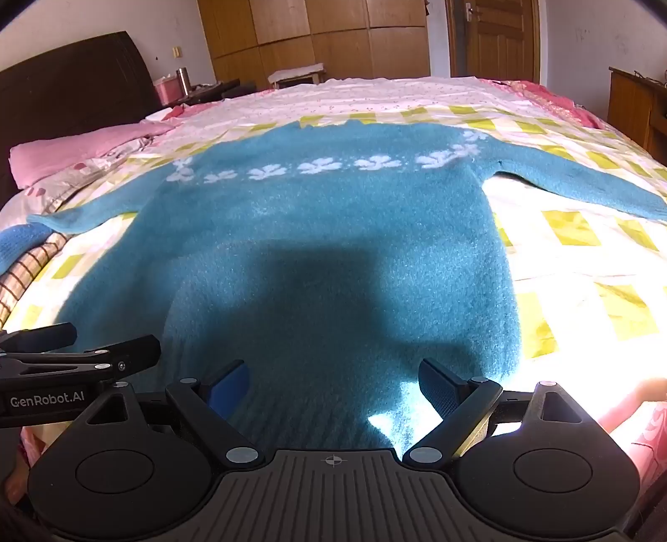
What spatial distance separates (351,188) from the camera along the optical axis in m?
0.33

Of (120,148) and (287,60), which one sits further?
(287,60)

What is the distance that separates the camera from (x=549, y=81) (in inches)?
80.39

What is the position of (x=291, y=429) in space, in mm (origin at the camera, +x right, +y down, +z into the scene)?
(-22, 85, 151)

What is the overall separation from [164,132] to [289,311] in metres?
1.14

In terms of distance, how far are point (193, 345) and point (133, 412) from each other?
0.14 m

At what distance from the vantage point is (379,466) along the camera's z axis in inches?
2.04

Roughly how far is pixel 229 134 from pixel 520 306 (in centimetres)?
64.8

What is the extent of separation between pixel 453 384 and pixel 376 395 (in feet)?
0.25

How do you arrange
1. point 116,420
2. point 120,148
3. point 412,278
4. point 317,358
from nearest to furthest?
point 116,420 < point 317,358 < point 412,278 < point 120,148

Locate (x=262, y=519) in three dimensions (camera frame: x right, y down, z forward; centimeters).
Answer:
(-1.2, 4.0, 3.8)

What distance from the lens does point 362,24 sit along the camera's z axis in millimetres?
1736

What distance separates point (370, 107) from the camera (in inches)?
26.50

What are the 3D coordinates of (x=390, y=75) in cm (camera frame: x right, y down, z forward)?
(42.4, -147.3, 199.3)

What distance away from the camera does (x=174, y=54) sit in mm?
1572

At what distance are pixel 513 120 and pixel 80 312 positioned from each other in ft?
2.47

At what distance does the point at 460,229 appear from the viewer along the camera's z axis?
24.6 centimetres

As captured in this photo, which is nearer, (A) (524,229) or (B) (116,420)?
(B) (116,420)

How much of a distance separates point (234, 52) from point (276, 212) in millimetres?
2456

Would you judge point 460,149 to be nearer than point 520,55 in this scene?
Yes

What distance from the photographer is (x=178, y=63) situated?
5.396 ft

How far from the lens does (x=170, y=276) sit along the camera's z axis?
261 millimetres

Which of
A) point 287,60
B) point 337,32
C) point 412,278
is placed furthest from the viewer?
point 287,60
